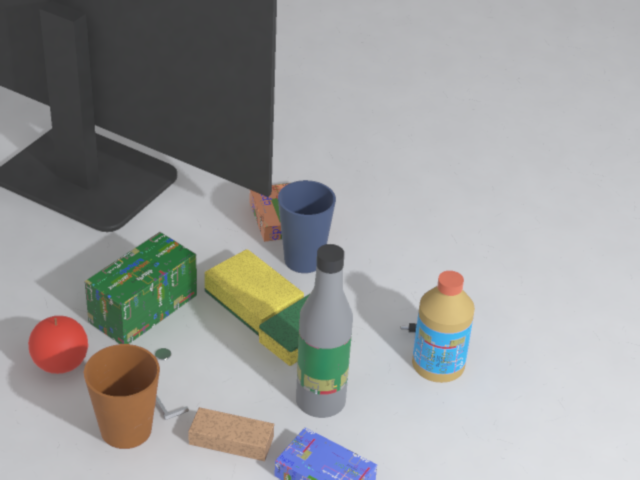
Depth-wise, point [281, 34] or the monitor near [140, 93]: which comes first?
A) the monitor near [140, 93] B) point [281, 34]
A
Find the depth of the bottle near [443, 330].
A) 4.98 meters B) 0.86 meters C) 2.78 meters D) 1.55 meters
D
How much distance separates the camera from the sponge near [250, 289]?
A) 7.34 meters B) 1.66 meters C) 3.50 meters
B
